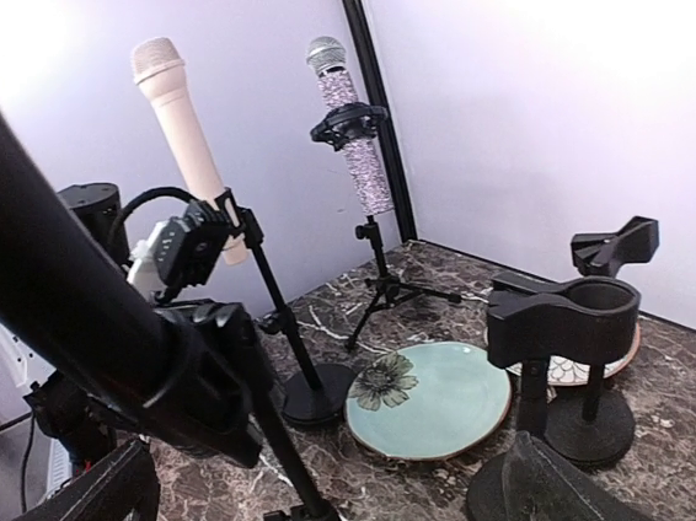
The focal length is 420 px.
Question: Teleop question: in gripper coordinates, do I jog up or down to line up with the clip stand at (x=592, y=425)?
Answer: down

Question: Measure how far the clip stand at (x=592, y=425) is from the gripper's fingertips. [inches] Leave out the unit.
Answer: 15.5

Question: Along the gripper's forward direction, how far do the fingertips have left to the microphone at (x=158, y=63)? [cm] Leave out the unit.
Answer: 29.8

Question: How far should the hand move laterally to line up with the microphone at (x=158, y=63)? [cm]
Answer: left 15.1

